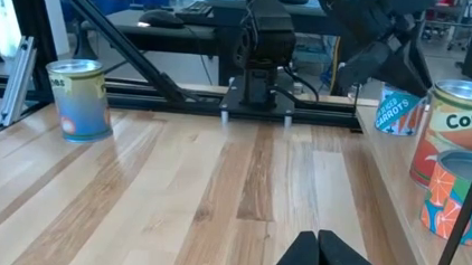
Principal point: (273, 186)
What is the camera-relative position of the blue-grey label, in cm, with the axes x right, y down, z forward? (16.7, -11.1, 49.3)
